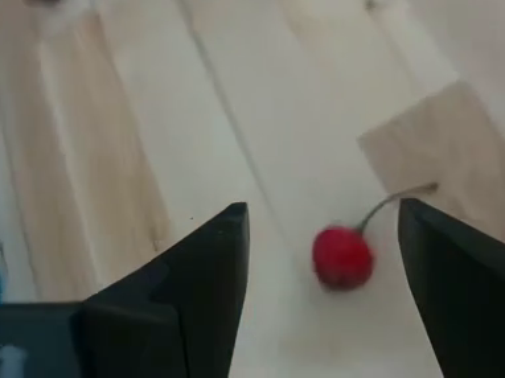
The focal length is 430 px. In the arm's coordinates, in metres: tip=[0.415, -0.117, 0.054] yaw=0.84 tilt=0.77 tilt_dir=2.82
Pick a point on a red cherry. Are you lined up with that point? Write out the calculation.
Red cherry: at (344, 258)
Going straight down, the gripper lands at: (354, 237)
Gap right in the picture ≈ -0.003 m
Gap up in the picture ≈ -0.007 m
Picture right, in the arm's axes = (cos(yaw), sin(yaw)) = (cos(0.84), sin(0.84)) = (0.667, 0.745)
Picture up, in the arm's axes = (-sin(yaw), cos(yaw)) = (-0.745, 0.667)
Move = gap right × picture right + gap up × picture up = -0.003 × (0.667, 0.745) + (-0.007) × (-0.745, 0.667) = (0.003, -0.007) m
Target = tip + move = (0.415, -0.117) + (0.003, -0.007) = (0.418, -0.124) m
Length of the move = √(0.003² + (-0.007)²) = 0.008 m
Lined up (within 0.02 m)? 0.008 < 0.02, so yes
